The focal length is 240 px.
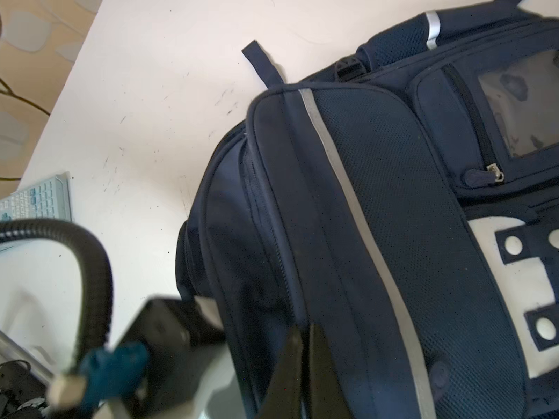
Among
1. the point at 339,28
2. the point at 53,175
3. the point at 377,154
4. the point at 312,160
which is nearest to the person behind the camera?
the point at 312,160

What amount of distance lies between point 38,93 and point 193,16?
0.326 m

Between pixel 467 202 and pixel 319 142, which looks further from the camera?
pixel 467 202

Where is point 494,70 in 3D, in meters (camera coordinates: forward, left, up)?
(0.176, -0.179, 0.109)

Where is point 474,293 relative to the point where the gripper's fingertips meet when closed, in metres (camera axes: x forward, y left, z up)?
(0.049, -0.120, -0.004)

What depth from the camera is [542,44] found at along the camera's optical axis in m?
0.170

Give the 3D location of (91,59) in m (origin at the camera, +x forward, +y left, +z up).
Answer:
(0.430, 0.316, 0.240)

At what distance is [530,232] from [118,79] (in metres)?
0.546

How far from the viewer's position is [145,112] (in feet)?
1.248

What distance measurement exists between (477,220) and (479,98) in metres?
0.095

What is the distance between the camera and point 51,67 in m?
0.468

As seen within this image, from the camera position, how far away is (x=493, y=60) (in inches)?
6.94

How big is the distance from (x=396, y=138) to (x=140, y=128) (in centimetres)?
37.2

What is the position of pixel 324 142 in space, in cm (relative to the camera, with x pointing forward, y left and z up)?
(14.5, -2.9, 4.0)

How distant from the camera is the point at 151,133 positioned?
37.3cm

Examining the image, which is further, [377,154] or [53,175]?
[53,175]

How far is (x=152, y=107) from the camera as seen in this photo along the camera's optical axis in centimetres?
37.8

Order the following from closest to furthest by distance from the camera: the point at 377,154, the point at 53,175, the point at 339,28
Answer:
the point at 377,154 < the point at 339,28 < the point at 53,175

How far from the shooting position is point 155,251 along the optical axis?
0.351 meters

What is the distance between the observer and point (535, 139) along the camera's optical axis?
16.3 cm

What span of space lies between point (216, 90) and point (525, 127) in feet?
1.156

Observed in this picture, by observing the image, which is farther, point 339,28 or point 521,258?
point 339,28

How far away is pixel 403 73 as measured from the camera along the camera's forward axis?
200 mm

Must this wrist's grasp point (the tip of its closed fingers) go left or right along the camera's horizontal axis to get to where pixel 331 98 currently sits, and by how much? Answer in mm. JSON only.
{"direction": "right", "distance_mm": 28}

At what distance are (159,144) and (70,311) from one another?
265 millimetres

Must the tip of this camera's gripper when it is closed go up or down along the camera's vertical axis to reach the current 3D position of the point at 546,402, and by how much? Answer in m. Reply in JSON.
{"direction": "down", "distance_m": 0.064}

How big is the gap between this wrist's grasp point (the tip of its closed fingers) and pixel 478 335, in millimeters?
126
